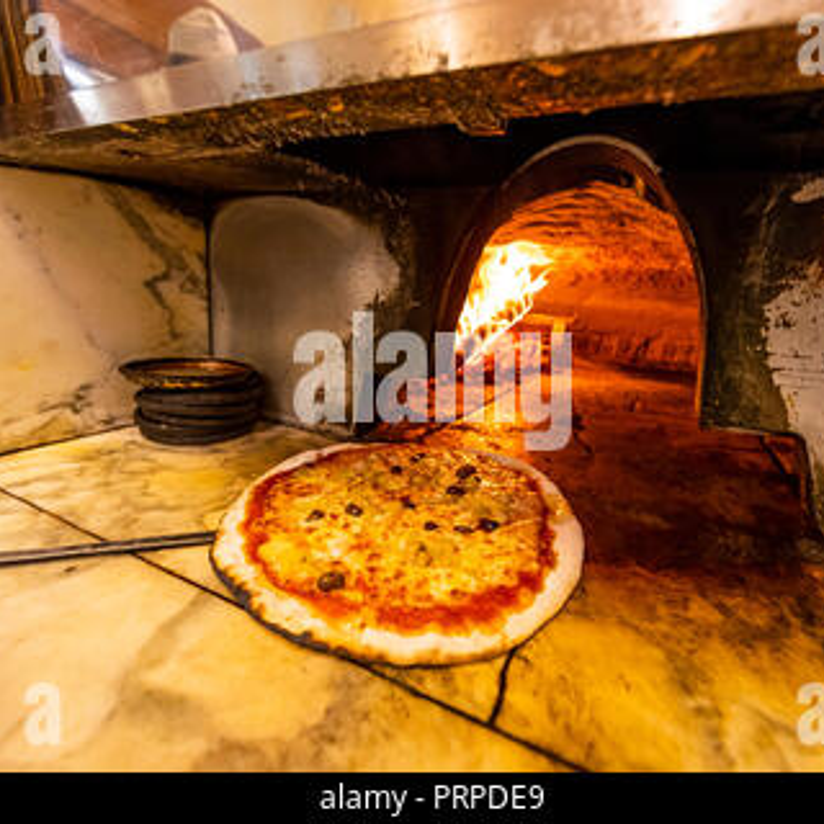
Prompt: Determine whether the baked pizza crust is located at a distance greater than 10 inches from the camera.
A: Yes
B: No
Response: A

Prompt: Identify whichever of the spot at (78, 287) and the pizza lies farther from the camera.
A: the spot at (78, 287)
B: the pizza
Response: A

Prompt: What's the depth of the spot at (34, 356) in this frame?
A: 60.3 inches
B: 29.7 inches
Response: B

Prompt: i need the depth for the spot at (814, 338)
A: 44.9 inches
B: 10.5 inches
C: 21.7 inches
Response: C

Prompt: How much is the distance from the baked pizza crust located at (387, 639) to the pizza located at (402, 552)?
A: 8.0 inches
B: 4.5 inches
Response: B

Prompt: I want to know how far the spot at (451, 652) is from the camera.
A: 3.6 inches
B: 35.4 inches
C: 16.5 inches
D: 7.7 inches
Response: C

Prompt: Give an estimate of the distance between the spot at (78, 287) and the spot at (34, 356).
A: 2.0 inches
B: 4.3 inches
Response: B

